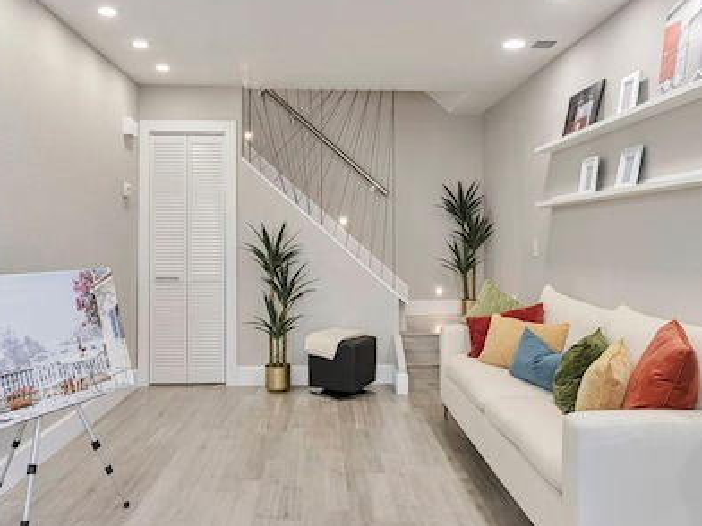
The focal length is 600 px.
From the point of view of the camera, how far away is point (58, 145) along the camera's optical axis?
152 inches

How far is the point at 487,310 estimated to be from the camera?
4.68 m

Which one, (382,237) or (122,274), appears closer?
(122,274)

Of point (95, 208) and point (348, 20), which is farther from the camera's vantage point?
point (95, 208)

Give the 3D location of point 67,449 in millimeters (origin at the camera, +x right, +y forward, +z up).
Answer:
(-1827, 3949, -1198)

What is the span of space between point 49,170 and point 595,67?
141 inches

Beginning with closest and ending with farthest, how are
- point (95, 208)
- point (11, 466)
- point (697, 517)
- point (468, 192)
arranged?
1. point (697, 517)
2. point (11, 466)
3. point (95, 208)
4. point (468, 192)

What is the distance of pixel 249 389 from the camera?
5.52m

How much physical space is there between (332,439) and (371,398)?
3.81ft

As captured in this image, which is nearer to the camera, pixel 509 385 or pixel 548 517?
pixel 548 517

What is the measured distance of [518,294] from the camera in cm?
547

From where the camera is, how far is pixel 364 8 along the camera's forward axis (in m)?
3.53

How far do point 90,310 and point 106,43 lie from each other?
2146 millimetres

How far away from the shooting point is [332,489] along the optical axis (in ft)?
10.8

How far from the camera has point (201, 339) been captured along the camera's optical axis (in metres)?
5.63

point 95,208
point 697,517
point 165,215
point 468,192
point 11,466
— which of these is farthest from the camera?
point 468,192

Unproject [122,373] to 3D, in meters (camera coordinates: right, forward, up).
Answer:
(-1.25, 3.33, -0.60)

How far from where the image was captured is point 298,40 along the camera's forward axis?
162 inches

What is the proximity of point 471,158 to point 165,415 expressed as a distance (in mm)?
4239

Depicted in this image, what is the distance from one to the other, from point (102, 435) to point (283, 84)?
3.22 metres

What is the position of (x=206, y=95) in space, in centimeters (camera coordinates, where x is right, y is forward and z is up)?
(-135, 552, 157)

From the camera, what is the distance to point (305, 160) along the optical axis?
6.93 m

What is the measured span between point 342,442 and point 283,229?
2.20m
